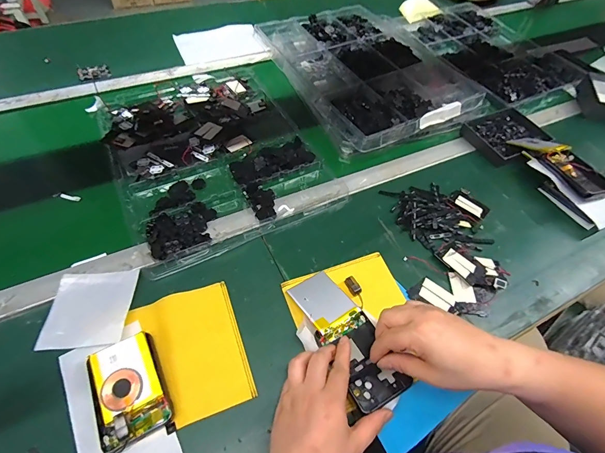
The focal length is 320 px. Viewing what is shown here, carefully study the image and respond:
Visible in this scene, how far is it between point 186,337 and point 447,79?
28.52 inches

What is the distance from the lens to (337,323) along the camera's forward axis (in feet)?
1.277

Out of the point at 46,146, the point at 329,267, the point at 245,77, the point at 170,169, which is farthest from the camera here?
the point at 245,77

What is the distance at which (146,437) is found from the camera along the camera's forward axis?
328mm

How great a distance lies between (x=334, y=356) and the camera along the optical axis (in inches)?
13.94

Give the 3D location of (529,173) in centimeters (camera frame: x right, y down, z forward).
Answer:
(40.7, -9.4, 58.5)

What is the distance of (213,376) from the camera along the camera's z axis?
1.210ft

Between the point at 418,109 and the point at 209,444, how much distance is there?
0.607 metres

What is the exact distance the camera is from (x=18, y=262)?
44.4cm

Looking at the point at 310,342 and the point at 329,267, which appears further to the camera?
the point at 329,267

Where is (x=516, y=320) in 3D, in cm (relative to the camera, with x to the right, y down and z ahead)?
(28.7, 12.7, 43.5)

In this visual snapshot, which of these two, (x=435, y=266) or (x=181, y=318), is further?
(x=435, y=266)

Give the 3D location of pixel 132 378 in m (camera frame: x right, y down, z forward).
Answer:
(-0.188, 0.169, 0.351)

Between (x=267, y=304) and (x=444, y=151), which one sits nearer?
(x=267, y=304)

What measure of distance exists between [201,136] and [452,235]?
0.450 metres

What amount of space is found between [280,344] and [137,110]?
50.9 centimetres

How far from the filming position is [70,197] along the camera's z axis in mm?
506

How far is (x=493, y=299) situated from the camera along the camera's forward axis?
450 mm

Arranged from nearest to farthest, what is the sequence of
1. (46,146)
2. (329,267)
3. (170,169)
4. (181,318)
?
1. (181,318)
2. (329,267)
3. (170,169)
4. (46,146)

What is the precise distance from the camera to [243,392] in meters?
0.361

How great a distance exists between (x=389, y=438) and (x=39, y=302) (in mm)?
456

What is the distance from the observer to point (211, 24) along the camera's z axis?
96.4 centimetres

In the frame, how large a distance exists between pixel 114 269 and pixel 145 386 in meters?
0.168
